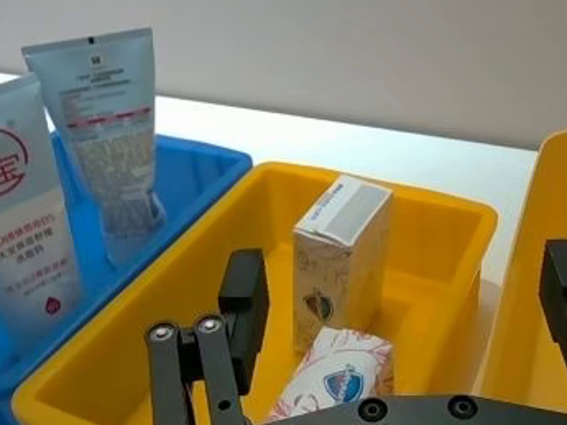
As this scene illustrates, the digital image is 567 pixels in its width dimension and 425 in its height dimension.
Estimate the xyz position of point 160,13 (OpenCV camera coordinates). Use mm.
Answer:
(-125, -206, 684)

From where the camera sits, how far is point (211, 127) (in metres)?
0.672

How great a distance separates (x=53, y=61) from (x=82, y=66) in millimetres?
16

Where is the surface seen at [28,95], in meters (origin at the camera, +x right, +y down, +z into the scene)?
(-0.132, -0.061, 0.357)

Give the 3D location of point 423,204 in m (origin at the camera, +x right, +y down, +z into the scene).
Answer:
(0.093, -0.005, 0.422)

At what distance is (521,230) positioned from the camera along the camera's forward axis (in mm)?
326

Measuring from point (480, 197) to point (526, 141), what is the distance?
9.5 centimetres

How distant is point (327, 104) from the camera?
65.7 cm

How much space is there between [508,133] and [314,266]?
0.334 meters

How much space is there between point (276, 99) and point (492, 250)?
1.005 feet

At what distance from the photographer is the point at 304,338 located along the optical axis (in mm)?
375

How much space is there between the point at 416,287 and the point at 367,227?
0.133 meters

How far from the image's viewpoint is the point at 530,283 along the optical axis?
1.161 feet

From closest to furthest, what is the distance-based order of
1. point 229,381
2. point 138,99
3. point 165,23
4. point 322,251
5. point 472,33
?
point 229,381, point 322,251, point 138,99, point 472,33, point 165,23

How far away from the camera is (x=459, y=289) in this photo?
351 millimetres

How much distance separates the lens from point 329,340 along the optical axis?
0.276 m

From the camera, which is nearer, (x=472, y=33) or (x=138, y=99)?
(x=138, y=99)

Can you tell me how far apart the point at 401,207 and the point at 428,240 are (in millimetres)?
29

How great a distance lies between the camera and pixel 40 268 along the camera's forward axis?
39.7 cm

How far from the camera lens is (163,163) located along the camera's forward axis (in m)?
0.521

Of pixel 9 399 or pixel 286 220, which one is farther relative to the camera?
pixel 286 220

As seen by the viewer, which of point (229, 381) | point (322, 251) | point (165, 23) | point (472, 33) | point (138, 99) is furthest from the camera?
point (165, 23)
